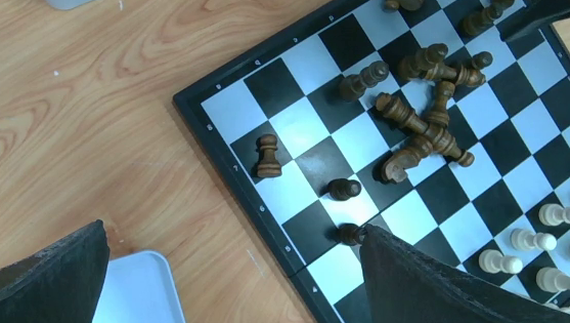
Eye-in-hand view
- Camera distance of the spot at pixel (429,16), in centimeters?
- 34.0 cm
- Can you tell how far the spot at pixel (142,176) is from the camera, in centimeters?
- 29.0 cm
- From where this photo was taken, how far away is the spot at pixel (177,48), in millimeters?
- 305 mm
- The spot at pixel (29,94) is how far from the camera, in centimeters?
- 27.6 cm
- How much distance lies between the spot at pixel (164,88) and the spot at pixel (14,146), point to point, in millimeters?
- 104 mm
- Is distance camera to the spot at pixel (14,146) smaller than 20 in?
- yes
